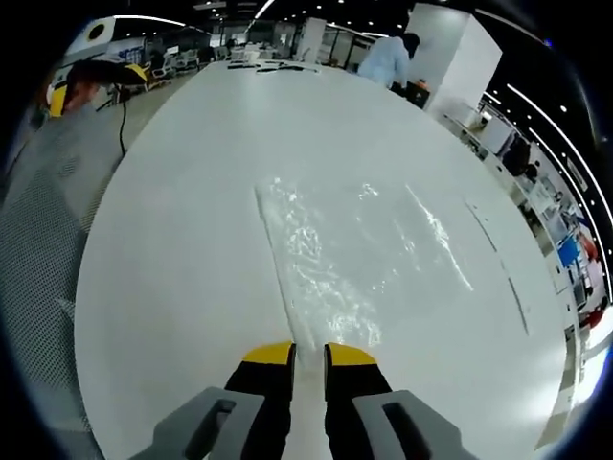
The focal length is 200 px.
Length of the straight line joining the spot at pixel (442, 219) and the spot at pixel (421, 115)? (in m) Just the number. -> 0.823
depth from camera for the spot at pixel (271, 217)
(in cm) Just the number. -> 17.6
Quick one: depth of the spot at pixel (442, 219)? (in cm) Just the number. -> 23.5
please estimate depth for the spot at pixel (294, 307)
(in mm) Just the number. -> 137
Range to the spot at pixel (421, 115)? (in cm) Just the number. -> 69.6
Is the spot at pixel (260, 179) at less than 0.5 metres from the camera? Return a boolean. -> true
